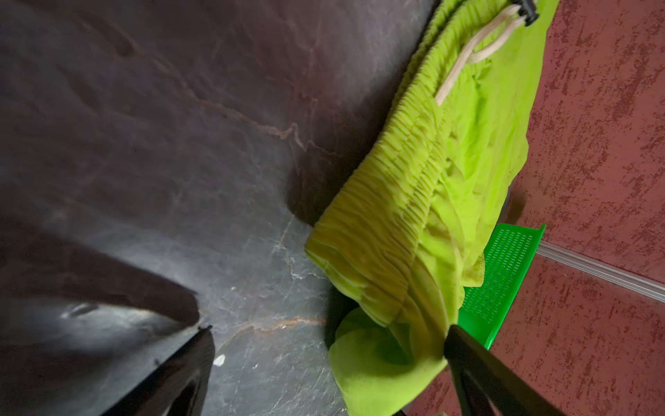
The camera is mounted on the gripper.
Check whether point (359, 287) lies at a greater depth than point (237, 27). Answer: Yes
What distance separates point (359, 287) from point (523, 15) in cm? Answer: 20.1
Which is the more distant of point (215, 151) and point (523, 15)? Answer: point (523, 15)
